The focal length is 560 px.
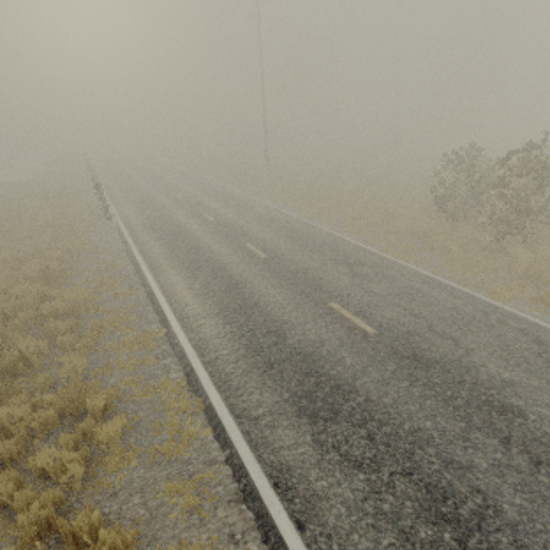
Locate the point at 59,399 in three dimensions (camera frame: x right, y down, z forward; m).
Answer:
(-3.65, 2.17, 9.82)

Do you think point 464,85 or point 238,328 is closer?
point 238,328

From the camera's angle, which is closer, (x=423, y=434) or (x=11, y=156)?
(x=423, y=434)

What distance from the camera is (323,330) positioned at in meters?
11.9

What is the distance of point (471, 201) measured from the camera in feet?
73.2

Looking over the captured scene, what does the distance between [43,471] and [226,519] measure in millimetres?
2959

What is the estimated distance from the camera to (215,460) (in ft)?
26.2

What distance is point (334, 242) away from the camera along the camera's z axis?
20245mm

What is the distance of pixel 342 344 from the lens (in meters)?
11.1

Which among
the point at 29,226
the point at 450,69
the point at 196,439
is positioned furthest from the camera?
the point at 450,69

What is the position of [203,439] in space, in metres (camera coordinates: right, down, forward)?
(-1.08, 2.57, 8.56)

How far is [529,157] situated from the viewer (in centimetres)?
1849

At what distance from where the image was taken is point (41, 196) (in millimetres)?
33447

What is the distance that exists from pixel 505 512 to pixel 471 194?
19043mm

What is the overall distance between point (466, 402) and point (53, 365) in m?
8.26

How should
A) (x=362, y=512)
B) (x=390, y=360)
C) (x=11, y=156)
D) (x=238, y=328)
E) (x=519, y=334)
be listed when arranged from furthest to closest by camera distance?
(x=11, y=156) → (x=238, y=328) → (x=519, y=334) → (x=390, y=360) → (x=362, y=512)

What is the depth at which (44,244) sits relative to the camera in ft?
73.6

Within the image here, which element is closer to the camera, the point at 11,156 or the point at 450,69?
the point at 450,69

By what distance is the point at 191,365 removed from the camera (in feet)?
36.2
